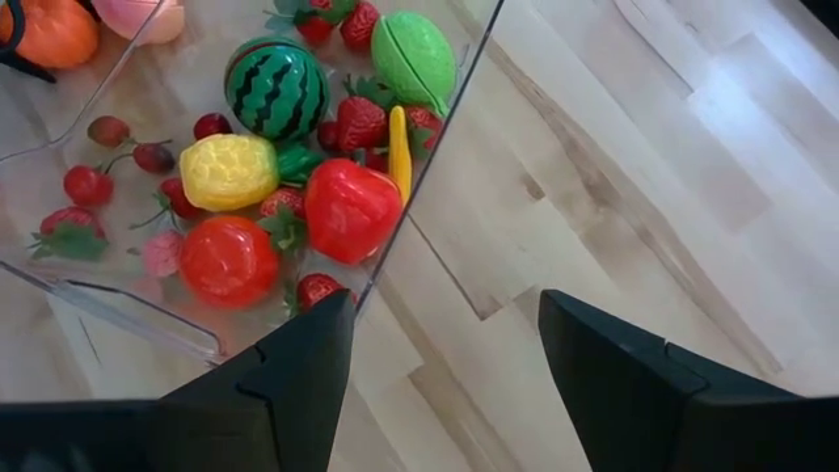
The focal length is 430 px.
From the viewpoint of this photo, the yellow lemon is 0.243 m away.
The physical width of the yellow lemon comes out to 0.054 m.
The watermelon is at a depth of 0.245 m.
